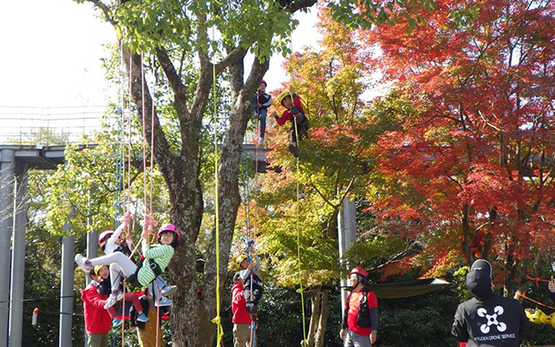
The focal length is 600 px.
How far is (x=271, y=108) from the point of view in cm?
978

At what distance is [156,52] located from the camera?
20.7 feet

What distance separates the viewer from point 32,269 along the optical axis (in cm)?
1598

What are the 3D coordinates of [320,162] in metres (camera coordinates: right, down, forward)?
(0.61, -0.15, 8.59)

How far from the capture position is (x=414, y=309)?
14.1 m

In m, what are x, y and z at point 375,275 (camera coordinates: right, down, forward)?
(2.26, 2.34, 13.84)

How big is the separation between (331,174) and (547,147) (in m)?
3.05

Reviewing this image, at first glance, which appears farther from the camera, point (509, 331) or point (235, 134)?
point (235, 134)

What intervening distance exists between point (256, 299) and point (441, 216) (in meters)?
2.85

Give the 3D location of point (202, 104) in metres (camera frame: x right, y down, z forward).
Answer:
(-0.84, -0.78, 6.79)

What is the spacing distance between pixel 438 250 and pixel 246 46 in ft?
15.0

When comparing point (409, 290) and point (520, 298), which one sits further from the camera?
point (409, 290)

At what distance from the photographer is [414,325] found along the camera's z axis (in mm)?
13336

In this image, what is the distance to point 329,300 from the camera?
13680mm

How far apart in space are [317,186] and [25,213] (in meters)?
7.42

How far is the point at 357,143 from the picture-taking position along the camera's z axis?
8539mm

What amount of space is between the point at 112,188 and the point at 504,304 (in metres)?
6.94

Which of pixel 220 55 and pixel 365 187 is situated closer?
pixel 220 55

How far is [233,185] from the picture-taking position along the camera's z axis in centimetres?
662

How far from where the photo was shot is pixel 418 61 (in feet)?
27.8

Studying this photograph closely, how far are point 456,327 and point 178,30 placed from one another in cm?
356

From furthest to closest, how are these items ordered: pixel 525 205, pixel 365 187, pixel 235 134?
1. pixel 365 187
2. pixel 525 205
3. pixel 235 134

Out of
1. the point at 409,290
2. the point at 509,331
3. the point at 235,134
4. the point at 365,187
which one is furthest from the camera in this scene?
the point at 409,290
